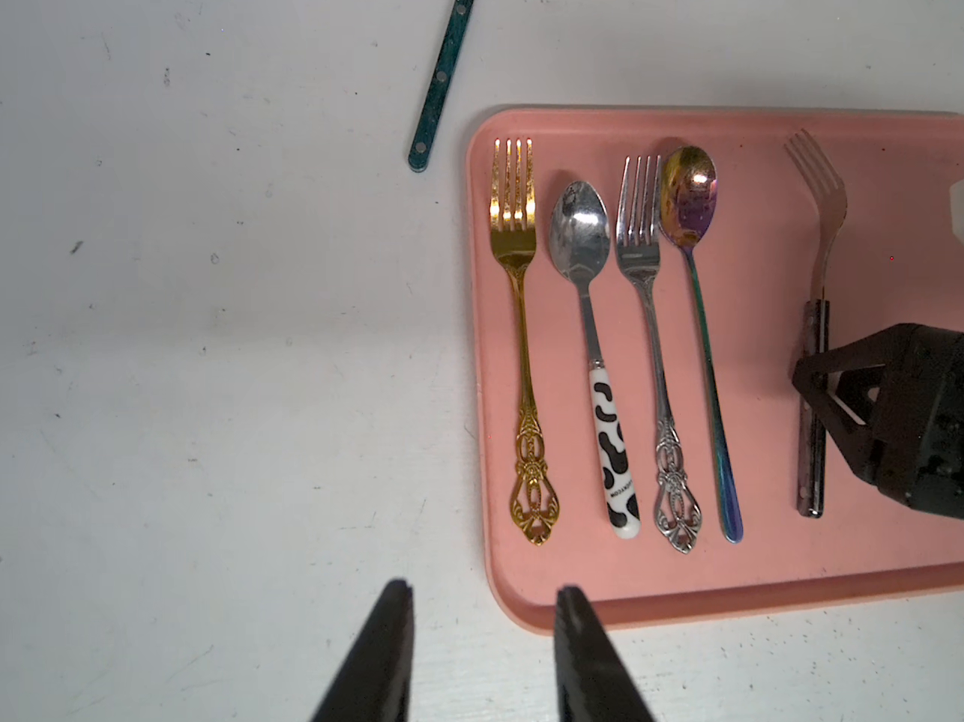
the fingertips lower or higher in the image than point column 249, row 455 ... Lower
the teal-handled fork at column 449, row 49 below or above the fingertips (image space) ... Above
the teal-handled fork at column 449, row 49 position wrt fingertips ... Left: 0.02 meters / up: 0.09 meters / forward: 0.29 meters
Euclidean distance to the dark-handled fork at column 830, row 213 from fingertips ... 0.34 meters
